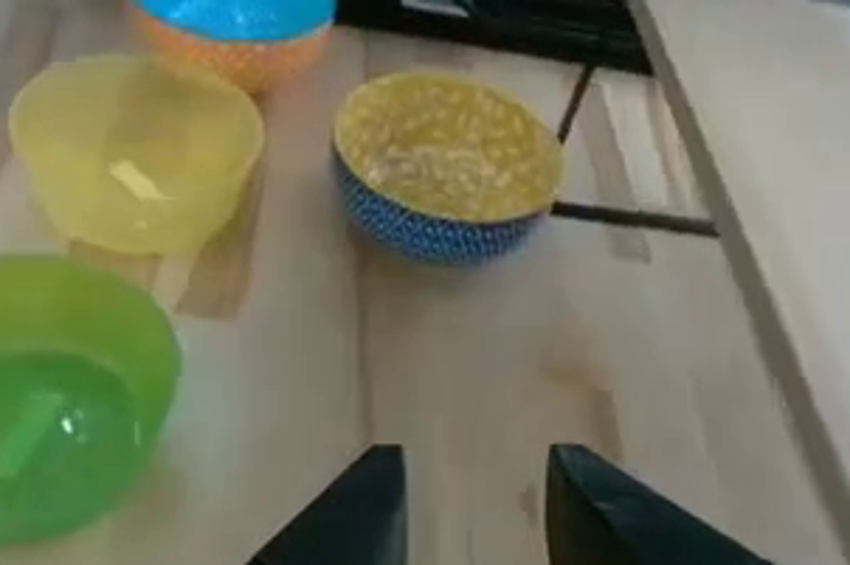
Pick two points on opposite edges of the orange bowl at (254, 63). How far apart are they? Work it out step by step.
Real span ~ 8.9 cm
Edge pixels: (149, 42), (313, 62)
Span in the image = sqrt((313 - 149)**2 + (62 - 42)**2) = 165 px
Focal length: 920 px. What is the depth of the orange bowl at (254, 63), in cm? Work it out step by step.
Depth = focal length * real span / span in the image = 920 * 8.9 / 165 = 49.6 cm
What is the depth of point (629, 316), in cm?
48.2
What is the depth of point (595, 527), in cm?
8.8
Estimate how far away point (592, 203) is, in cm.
54.3
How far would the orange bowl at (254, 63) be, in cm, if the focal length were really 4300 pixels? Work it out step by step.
Depth = focal length * real span / span in the image = 4300 * 8.9 / 165 = 231.9 cm
